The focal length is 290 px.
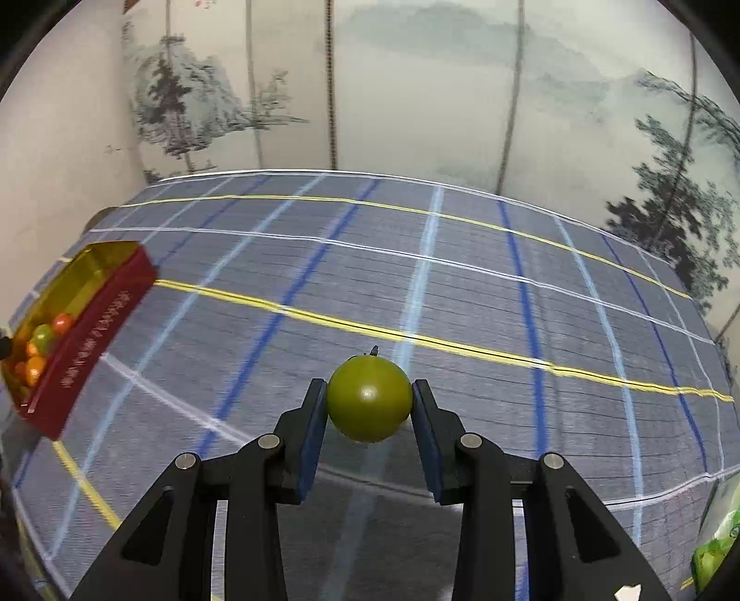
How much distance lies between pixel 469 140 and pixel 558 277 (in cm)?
55.2

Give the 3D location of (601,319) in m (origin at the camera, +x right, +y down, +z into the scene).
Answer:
(0.244, 0.005, 0.223)

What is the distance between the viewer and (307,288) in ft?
0.82

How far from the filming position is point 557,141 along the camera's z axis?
0.51 meters

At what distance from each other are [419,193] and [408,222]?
4.19 inches

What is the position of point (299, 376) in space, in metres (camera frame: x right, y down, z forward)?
(-0.047, 0.042, 0.187)

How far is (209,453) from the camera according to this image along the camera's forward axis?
0.14 meters

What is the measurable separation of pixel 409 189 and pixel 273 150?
0.82m

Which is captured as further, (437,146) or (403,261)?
(437,146)

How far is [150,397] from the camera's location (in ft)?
0.54

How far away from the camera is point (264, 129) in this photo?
90.5 centimetres

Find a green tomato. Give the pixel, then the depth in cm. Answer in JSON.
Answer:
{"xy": [369, 399], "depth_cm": 9.9}

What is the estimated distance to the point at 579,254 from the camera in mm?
308

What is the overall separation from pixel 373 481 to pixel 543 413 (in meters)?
0.12

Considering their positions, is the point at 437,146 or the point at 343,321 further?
the point at 437,146

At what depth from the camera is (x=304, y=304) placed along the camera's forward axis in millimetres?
235

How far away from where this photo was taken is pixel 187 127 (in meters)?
0.97

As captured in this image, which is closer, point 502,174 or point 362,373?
point 362,373
